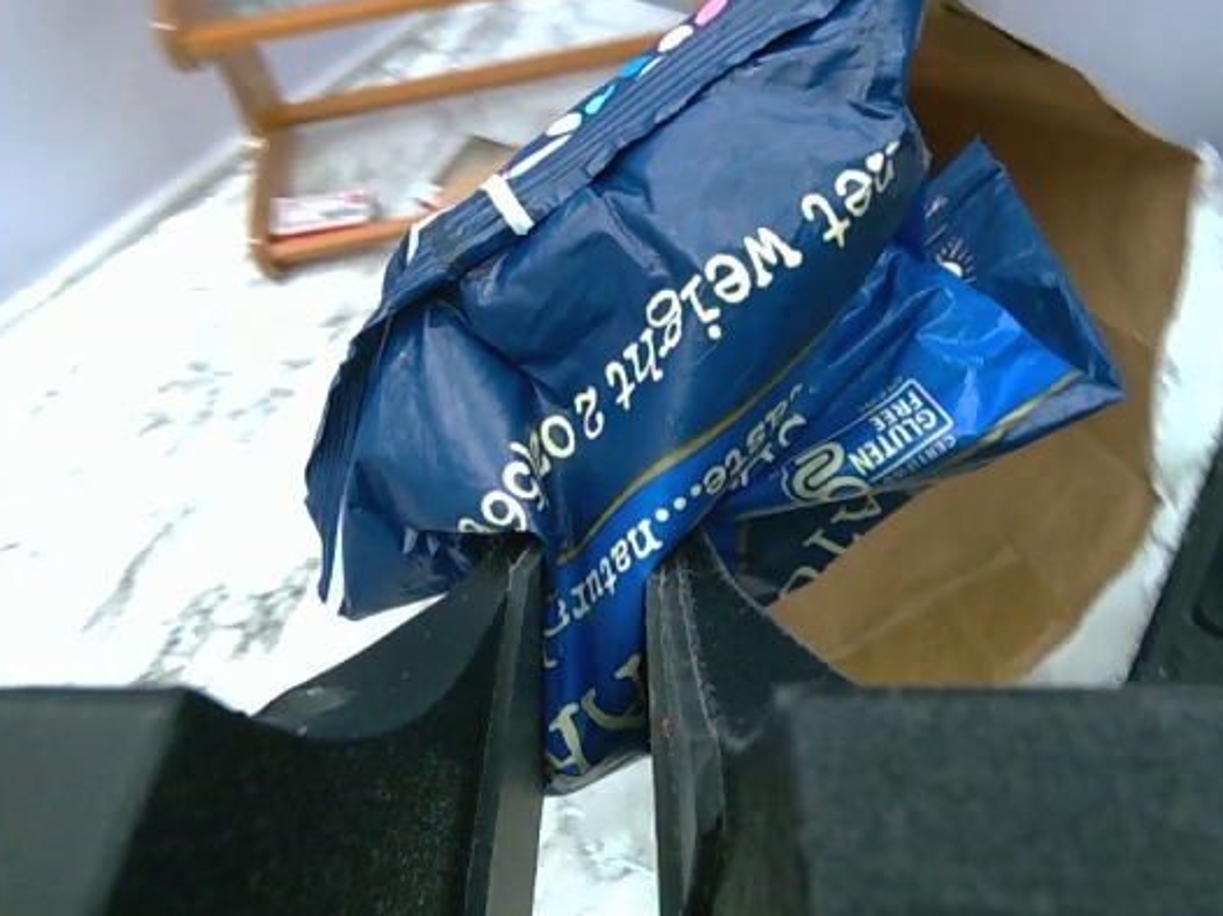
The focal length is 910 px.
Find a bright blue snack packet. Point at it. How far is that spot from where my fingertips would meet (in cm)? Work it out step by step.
Where the fingertips would meet: pixel (606, 528), depth ≈ 14.9 cm
Bright blue snack packet: pixel (587, 345), depth ≈ 11.7 cm
Ahead = object depth - fingertip depth = 11.7 - 14.9 = -3.2 cm
Right of the fingertips ≈ -0.1 cm
Down from the fingertips ≈ -2.7 cm
Straight-line distance = √(ahead² + right² + down²) = √((-3.2)² + (-0.1)² + (-2.7)²) = 4.2 cm
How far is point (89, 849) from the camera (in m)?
0.030
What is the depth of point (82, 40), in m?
0.622
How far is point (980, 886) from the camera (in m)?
0.029
